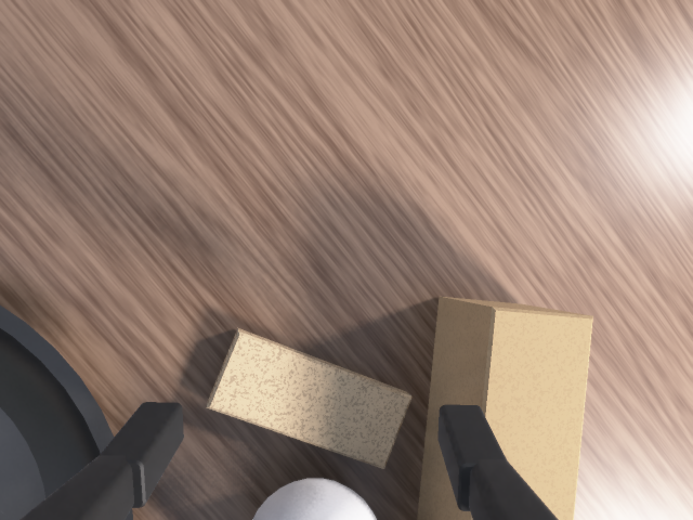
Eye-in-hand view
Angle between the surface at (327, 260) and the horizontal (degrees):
0°
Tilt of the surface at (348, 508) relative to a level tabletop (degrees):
64°
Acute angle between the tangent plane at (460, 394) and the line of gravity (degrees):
0°
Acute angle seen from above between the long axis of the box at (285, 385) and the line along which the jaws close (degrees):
22°
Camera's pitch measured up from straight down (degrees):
12°
